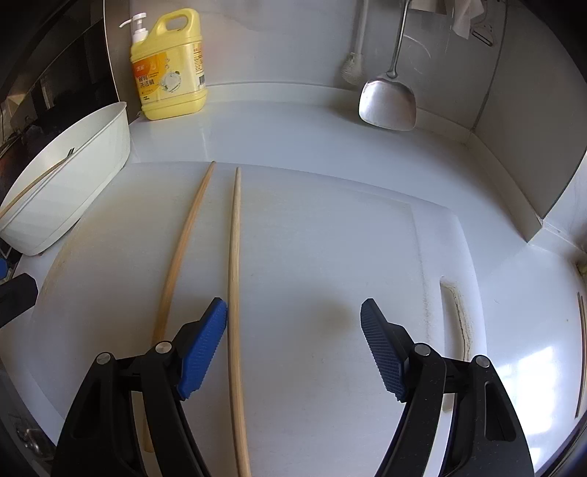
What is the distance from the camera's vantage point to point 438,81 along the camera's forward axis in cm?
26.6

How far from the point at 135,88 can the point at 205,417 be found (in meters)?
0.600

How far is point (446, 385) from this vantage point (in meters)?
0.057

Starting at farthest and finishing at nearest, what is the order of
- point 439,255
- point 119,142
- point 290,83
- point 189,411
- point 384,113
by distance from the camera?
point 290,83 → point 384,113 → point 119,142 → point 439,255 → point 189,411

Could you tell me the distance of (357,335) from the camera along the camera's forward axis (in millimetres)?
119

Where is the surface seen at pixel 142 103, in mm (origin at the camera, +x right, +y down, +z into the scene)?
(-295, -285, 292)

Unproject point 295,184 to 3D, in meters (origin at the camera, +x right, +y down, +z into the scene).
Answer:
(0.001, -0.058, 0.192)

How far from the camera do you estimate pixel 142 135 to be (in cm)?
28.7

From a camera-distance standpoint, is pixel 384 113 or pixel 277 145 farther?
pixel 384 113

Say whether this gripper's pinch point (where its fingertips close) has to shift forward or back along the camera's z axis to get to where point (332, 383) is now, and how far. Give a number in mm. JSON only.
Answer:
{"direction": "back", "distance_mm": 26}

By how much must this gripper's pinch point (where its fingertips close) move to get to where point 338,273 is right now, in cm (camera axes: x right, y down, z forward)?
(2.6, -2.2, 1.3)

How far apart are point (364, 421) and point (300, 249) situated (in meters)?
0.115

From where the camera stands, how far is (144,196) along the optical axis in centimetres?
18.1

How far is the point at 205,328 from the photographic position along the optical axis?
3.44 inches

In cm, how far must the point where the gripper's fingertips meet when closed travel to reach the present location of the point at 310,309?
0.9

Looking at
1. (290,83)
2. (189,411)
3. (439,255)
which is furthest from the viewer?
(290,83)

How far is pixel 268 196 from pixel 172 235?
0.083m

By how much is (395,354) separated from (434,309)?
0.083 m

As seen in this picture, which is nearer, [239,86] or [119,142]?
[119,142]

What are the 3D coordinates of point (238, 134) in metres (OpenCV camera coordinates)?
(-0.074, -0.154, 0.265)

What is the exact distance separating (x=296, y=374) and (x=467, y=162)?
41.8 centimetres

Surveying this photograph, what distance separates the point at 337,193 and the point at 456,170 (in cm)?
23.4

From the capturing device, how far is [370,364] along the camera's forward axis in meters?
0.109

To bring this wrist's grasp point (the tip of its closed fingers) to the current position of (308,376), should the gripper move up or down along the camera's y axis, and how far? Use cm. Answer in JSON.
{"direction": "down", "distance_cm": 2.9}

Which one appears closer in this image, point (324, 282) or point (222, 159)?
point (324, 282)

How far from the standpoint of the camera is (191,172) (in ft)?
0.658

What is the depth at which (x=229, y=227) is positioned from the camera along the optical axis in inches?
6.25
